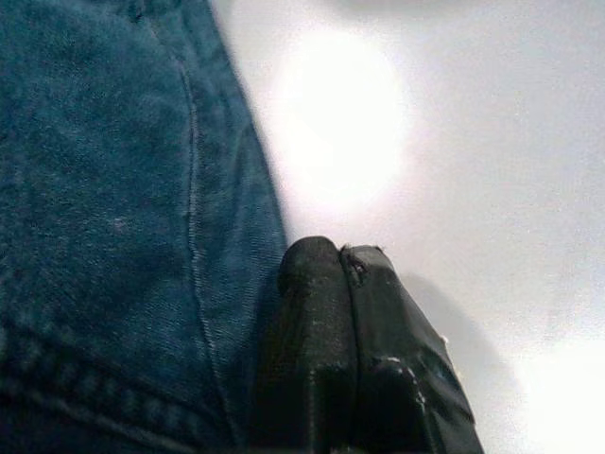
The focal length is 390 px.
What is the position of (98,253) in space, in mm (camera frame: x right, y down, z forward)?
(-43, 6, 80)

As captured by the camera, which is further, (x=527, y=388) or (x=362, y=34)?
(x=362, y=34)

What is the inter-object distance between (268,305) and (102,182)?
4.8cm

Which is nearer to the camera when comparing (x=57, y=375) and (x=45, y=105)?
(x=57, y=375)

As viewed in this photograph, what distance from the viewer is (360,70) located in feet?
0.476

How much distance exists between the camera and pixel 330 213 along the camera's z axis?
0.385 feet

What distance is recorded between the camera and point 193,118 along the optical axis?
11.2 centimetres

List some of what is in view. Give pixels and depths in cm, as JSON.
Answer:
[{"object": "denim", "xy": [113, 189], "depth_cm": 8.9}]

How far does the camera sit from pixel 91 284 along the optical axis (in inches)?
2.98

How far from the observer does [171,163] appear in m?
0.102

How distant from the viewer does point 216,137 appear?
113mm

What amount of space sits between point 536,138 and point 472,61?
40 millimetres

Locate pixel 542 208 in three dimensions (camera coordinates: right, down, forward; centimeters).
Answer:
(6.8, -0.5, 11.0)

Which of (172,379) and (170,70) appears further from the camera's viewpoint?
(170,70)

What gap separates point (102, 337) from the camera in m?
0.073

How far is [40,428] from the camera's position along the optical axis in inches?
2.66

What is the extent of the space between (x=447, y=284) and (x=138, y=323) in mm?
77

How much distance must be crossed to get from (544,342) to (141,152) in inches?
4.42
